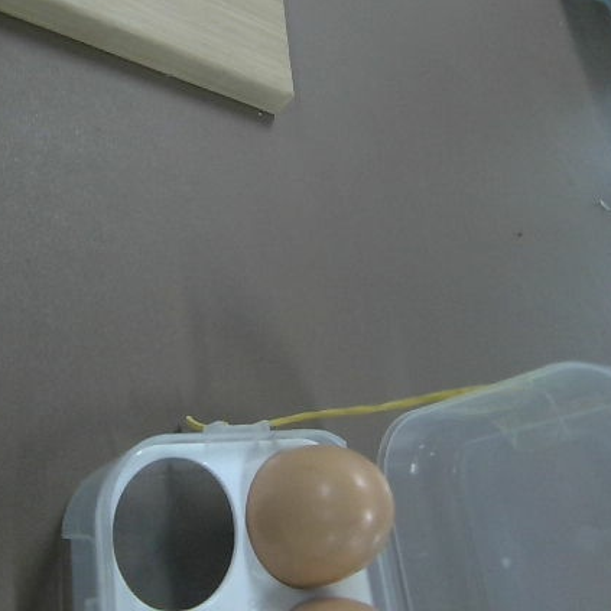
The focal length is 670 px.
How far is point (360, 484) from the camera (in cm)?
20.6
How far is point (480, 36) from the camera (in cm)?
52.9
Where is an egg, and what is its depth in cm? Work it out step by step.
Position in the image: (318, 501)
Opposite edges: (247, 529), (391, 500)
Apparent span = sqrt((391 - 247)^2 + (529 - 500)^2) = 147 px
Physical span ≈ 4.6 cm
Distance from the camera = focal length * physical span / apparent span = 670 * 4.6 / 147 = 21.0 cm
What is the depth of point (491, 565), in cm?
22.2
